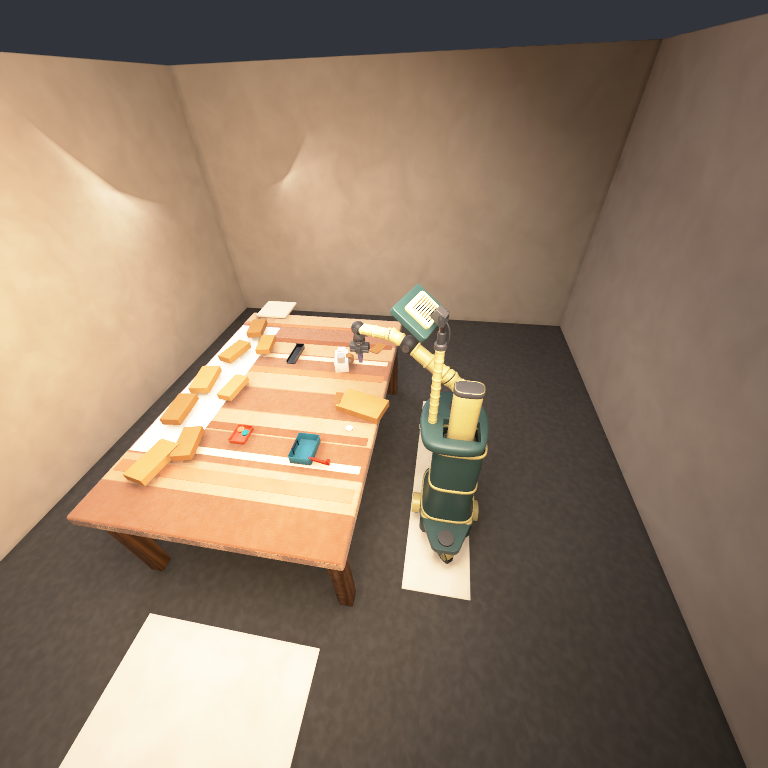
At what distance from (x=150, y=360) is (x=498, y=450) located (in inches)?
135.04

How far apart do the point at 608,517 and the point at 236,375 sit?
111.86 inches

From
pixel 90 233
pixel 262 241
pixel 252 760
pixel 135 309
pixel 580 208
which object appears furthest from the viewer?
pixel 262 241

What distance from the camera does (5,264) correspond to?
2.188 m

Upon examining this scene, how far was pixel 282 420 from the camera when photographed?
7.078 feet

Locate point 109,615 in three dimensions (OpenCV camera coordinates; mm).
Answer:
(-1658, 1398, 2045)

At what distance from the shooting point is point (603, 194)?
3368 mm

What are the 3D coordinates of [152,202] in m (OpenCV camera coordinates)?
(-2.210, -1.732, 3.231)

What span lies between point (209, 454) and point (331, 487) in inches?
30.40

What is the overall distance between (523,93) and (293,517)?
3865 mm

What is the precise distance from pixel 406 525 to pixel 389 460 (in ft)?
1.891

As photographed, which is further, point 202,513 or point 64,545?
point 64,545

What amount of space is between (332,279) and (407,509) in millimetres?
3133

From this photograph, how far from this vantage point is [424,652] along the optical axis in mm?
1868

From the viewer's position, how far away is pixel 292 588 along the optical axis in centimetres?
212.8

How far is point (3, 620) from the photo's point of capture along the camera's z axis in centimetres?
204.1

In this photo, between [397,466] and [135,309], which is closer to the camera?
[397,466]

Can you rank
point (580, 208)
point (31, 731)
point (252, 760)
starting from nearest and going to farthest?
point (252, 760)
point (31, 731)
point (580, 208)

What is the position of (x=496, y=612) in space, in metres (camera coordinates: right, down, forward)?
(0.665, 1.350, 2.000)

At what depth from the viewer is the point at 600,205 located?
3.432 m

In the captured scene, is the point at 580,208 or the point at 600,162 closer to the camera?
the point at 600,162

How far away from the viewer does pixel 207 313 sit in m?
4.133

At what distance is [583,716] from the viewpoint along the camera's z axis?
1.661 m
